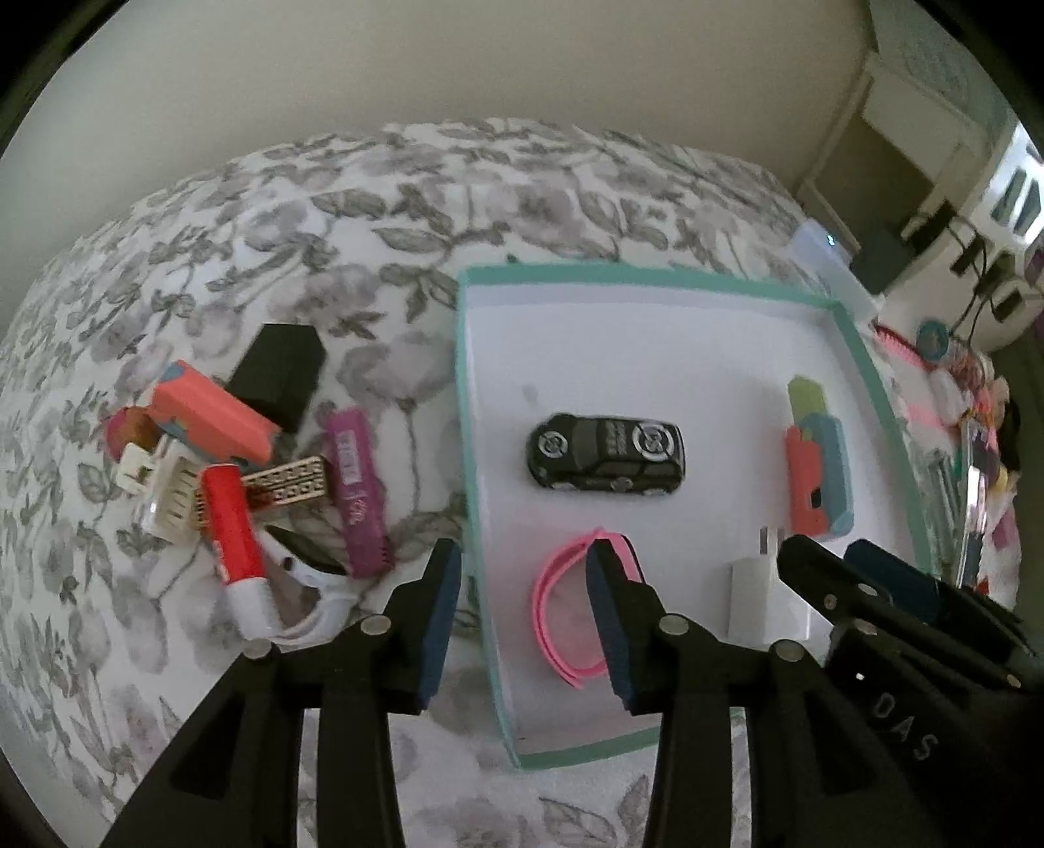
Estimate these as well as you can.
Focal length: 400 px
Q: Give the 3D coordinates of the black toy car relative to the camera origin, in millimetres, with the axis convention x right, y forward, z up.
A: [36, 164, -5]
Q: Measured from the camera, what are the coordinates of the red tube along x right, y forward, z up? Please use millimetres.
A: [-116, 126, -32]
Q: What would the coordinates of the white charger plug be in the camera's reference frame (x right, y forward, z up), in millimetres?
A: [107, 146, -67]
